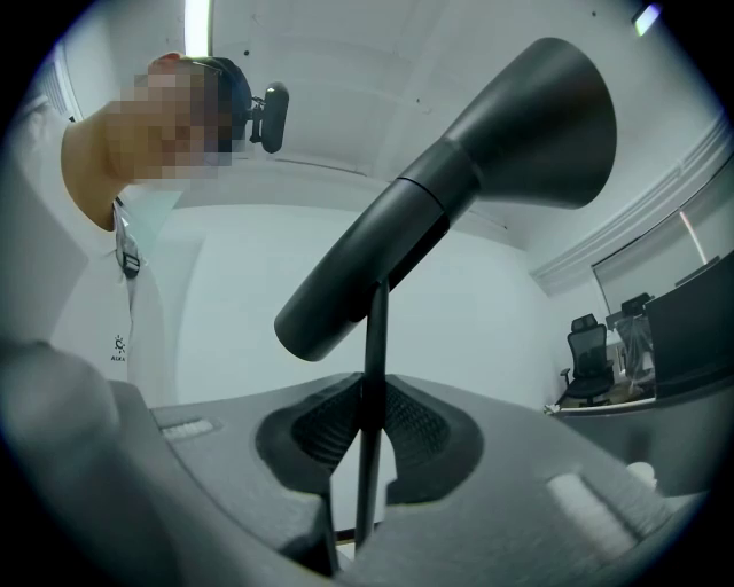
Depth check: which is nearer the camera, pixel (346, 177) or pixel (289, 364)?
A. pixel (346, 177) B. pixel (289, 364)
B

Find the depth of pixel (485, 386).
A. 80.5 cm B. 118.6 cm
B

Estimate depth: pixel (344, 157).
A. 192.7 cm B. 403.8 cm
A

